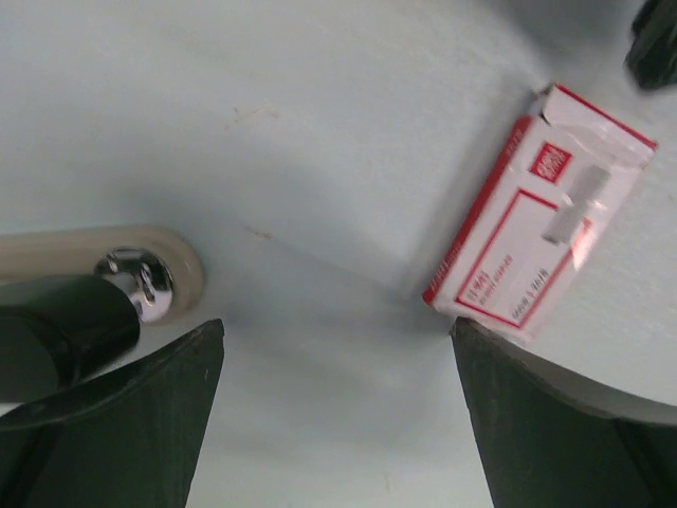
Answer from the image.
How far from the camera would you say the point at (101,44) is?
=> Approx. 4.8in.
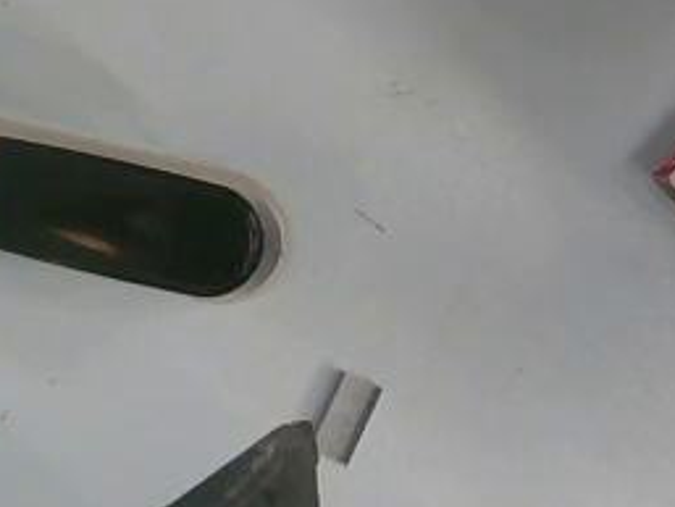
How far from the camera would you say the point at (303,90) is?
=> Approx. 11.9in.
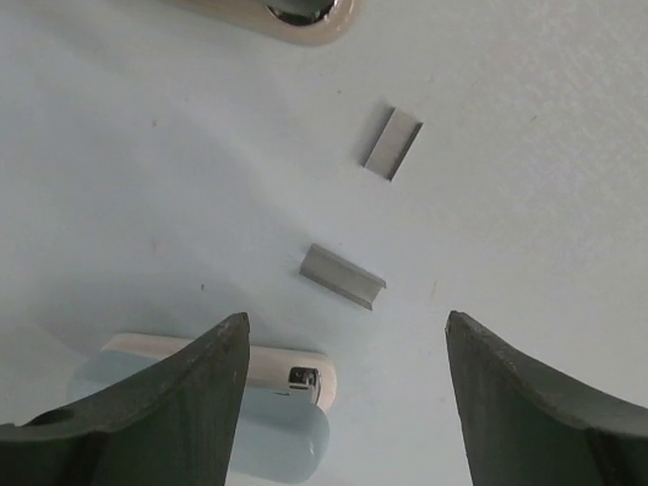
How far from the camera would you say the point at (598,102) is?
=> Approx. 7.0in.
